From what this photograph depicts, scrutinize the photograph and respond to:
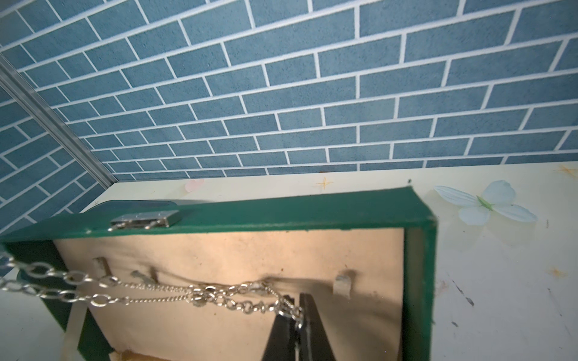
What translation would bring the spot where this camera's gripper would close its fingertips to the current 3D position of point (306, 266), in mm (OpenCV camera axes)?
(7, -13, 7)

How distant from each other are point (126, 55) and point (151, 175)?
0.322 m

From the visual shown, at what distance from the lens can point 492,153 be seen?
0.358 meters

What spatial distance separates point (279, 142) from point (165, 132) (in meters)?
0.290

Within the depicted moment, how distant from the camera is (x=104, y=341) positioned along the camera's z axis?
16.2cm

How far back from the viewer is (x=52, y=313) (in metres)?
0.137

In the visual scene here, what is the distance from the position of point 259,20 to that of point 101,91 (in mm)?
409

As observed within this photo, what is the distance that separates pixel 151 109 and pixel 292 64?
34.5 centimetres

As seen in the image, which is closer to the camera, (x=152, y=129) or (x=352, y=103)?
(x=352, y=103)

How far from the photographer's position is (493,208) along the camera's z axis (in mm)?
300

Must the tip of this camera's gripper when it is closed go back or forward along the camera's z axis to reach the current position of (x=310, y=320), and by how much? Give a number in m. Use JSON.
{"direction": "back", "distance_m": 0.021}

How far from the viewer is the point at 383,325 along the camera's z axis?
0.334 ft

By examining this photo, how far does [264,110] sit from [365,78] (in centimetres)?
19.0

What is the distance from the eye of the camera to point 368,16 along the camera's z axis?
0.279 m

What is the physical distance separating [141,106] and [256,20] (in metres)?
0.332

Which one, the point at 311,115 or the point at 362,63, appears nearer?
the point at 362,63

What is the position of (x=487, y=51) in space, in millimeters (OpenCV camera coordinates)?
(264, -171, 274)

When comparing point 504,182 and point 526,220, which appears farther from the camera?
point 504,182

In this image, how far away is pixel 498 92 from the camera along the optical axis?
0.299m

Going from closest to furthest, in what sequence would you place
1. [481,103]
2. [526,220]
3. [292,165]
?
[526,220], [481,103], [292,165]

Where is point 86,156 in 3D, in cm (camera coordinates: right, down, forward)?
(-60.5, -8.4, 59.7)

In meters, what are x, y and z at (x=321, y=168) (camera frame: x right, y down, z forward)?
(0.068, -0.040, 0.462)

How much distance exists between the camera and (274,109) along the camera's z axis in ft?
1.310

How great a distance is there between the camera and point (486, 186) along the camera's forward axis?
32.8 centimetres

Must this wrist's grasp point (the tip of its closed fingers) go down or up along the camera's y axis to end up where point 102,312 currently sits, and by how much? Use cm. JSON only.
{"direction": "down", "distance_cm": 3.7}

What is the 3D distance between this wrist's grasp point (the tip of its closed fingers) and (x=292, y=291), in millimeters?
16

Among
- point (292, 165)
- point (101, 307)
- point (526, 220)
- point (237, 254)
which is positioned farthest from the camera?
point (292, 165)
